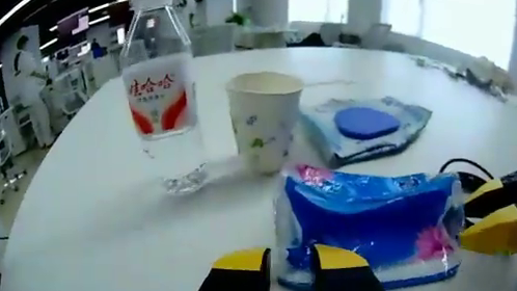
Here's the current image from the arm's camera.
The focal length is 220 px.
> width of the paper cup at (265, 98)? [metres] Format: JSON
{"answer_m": 0.053}
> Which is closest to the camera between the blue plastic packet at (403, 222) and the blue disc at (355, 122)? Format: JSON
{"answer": "blue plastic packet"}
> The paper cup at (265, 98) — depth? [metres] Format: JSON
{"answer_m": 0.155}
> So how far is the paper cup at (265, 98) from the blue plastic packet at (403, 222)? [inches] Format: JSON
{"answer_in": 5.2}
